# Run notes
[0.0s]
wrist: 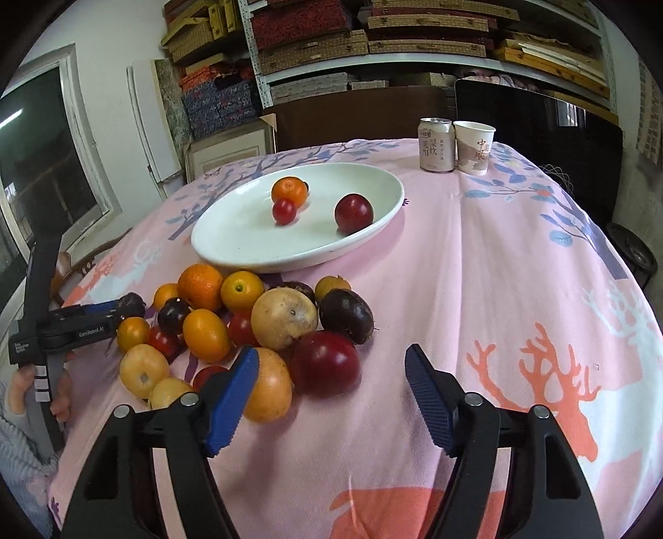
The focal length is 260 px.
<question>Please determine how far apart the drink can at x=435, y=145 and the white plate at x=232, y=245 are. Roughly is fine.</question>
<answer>Just about 33 cm.</answer>
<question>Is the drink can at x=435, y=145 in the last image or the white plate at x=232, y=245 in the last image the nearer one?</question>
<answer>That's the white plate.</answer>
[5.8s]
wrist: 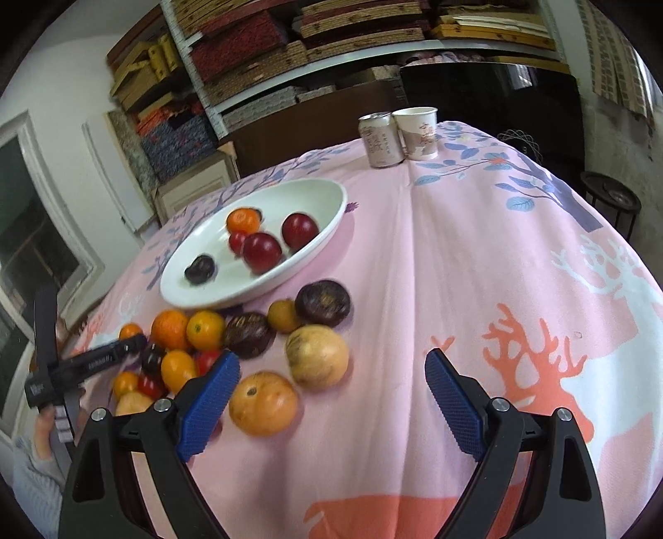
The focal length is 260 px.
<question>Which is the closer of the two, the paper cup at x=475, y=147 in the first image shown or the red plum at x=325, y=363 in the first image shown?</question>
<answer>The red plum is nearer.</answer>
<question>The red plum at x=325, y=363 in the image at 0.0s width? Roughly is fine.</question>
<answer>That'd be about 4 cm.</answer>
